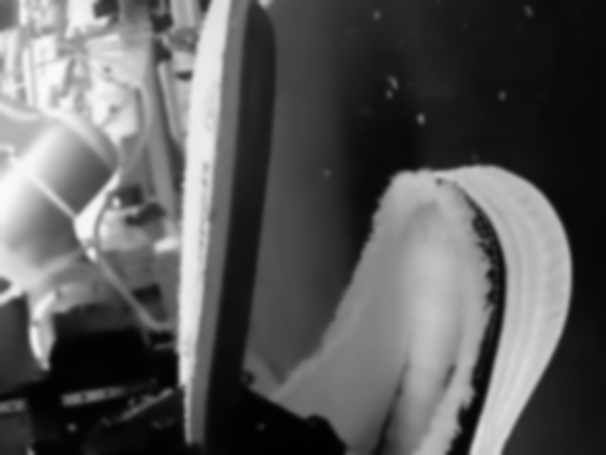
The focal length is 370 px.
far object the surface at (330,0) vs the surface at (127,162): the surface at (127,162)
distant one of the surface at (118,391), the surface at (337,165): the surface at (337,165)
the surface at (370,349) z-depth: 6.6 in
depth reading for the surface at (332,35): 8.2 in
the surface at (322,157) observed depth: 10.3 in
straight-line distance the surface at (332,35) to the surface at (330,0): 0.9 in
